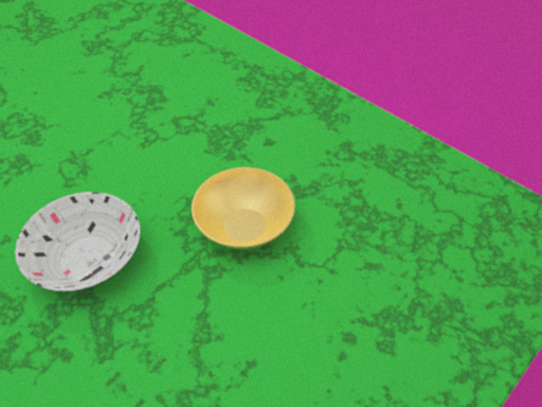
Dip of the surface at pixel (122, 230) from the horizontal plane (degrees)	48
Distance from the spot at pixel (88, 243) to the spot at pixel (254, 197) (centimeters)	16.0
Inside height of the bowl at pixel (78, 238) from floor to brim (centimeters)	3.0
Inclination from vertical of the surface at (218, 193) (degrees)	41
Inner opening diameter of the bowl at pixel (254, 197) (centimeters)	8.9
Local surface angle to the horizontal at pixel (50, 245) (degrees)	47
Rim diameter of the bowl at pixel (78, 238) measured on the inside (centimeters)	10.0
